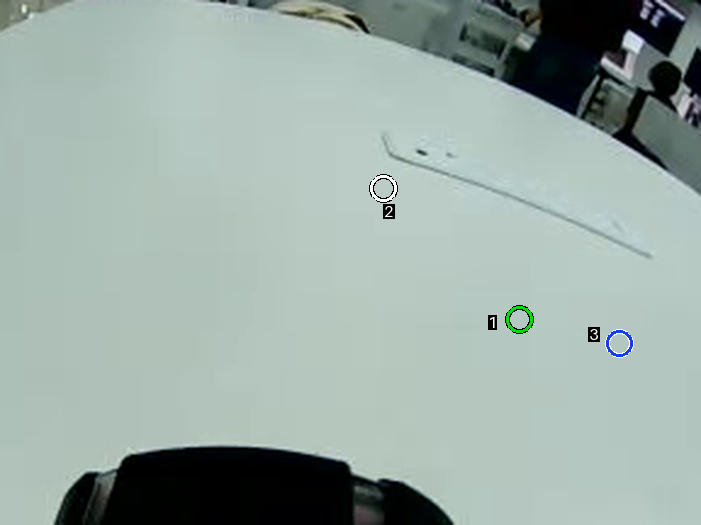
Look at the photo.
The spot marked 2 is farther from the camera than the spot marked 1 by 7.3 centimeters.
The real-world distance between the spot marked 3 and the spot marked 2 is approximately 19.0 centimeters.
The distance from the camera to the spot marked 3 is 30.6 centimeters.
